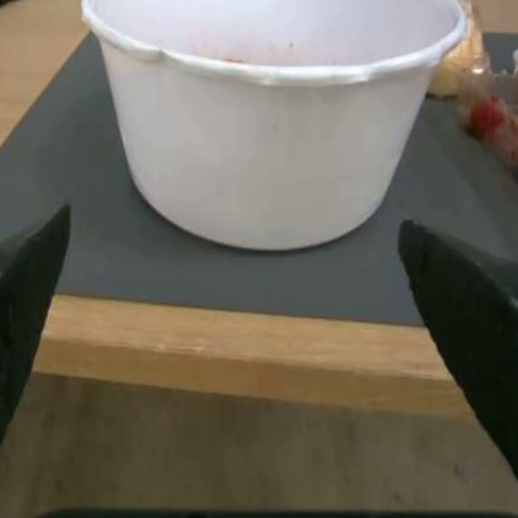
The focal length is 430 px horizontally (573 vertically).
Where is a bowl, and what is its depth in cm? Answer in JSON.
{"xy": [270, 118], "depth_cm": 19.5}
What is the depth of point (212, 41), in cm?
36.8
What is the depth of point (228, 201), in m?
0.231
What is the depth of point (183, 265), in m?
0.245
